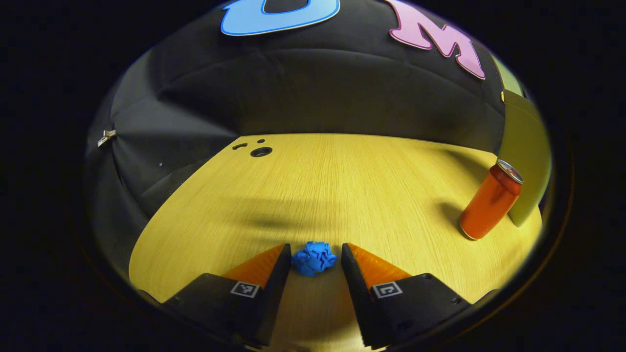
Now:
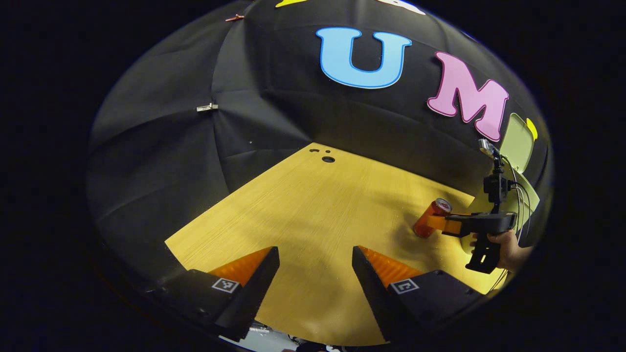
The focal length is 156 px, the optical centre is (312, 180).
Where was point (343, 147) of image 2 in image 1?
[283, 130]
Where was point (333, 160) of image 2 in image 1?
[270, 150]
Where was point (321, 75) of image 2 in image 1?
[222, 37]
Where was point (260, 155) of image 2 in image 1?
[178, 178]
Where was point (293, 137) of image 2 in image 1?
[208, 137]
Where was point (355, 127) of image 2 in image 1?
[290, 90]
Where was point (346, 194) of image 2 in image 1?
[315, 211]
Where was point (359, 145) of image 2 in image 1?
[307, 117]
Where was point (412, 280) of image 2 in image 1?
on the gripper
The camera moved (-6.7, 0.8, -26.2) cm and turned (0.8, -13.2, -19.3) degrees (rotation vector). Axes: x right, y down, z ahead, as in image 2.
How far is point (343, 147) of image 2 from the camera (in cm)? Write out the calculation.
Match in image 1: (283, 130)
Lens distortion: too large to triangulate
Depth by eye ≈ 67.6 cm
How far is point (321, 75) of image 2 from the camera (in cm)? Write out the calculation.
Match in image 1: (222, 37)
Lens distortion: too large to triangulate
Depth by eye ≈ 45.4 cm
